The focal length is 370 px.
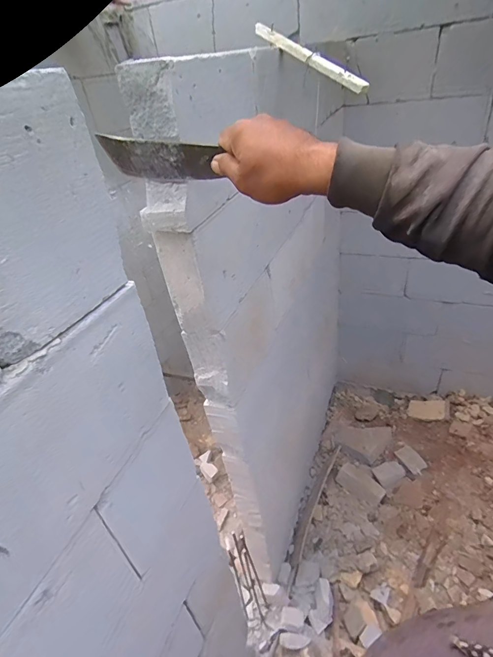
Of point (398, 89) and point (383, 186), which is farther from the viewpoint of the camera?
point (398, 89)

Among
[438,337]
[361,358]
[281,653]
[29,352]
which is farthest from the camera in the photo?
[361,358]

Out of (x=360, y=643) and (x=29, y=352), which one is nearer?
(x=29, y=352)

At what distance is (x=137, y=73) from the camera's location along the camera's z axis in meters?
0.45

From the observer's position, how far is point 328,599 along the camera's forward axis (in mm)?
1331

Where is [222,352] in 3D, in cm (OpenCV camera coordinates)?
(-4.5, 4.4, 69.0)

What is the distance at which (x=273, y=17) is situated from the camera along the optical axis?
1.33 meters

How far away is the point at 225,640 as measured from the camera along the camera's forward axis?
2.986 ft

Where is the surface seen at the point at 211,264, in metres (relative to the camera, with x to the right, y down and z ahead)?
(-0.057, -0.105, 0.603)

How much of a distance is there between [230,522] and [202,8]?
206.7 centimetres

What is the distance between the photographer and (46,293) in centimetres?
32.0

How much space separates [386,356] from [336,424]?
18.64 inches

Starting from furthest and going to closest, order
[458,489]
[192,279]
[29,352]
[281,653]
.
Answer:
[458,489] → [281,653] → [192,279] → [29,352]

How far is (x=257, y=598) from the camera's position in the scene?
1.29 m

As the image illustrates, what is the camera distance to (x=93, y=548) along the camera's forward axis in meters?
0.42

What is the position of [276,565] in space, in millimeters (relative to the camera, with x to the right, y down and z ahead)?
(117, 914, 1428)

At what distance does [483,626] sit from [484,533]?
1.46m

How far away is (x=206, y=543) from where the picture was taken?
29.62 inches

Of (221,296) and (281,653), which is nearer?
(221,296)

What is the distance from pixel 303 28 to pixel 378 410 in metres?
1.78

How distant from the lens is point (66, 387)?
356 millimetres

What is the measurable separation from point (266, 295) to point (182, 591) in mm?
621

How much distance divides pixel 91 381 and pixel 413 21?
155.8cm
